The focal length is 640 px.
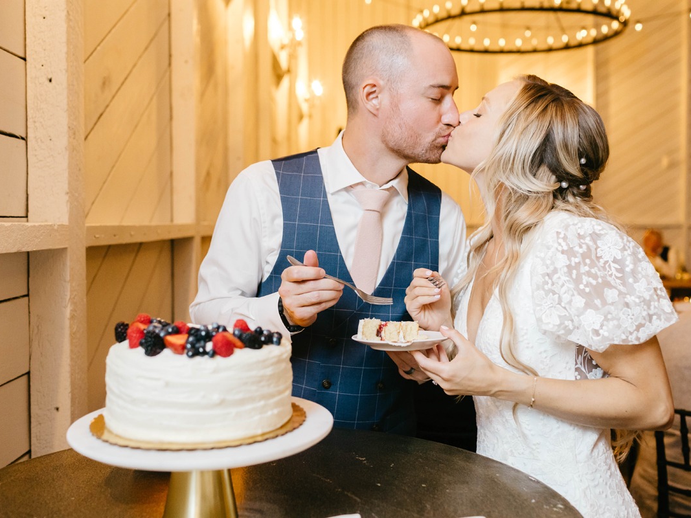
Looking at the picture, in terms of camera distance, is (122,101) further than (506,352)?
Yes

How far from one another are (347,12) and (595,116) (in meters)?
6.75

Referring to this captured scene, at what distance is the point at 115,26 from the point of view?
2.00 m

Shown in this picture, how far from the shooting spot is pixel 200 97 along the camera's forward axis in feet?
9.41

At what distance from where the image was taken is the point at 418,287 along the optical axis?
172 cm

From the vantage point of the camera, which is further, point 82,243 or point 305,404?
point 82,243

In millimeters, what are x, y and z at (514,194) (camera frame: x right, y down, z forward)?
(453, -173, 1719)

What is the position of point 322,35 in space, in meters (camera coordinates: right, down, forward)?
(-0.27, -2.69, 7.73)

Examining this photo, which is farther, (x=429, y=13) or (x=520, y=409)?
(x=429, y=13)

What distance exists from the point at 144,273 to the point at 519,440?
1510 mm

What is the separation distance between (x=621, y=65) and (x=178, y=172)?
773 centimetres

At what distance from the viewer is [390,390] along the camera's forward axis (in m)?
1.97

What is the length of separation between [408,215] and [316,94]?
197 inches

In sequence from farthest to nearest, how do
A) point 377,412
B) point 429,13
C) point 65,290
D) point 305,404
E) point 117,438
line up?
point 429,13, point 377,412, point 65,290, point 305,404, point 117,438

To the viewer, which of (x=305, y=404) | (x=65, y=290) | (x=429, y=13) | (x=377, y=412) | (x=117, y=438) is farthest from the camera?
(x=429, y=13)

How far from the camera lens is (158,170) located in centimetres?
253

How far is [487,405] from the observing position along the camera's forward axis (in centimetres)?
171

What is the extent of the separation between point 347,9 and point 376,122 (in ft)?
20.6

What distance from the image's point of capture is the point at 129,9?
2.14 metres

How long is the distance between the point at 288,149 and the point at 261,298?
160 inches

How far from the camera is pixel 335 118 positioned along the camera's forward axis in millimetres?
7825

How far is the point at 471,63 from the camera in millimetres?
8559

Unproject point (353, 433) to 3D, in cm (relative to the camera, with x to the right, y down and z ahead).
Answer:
(2, 42, 155)
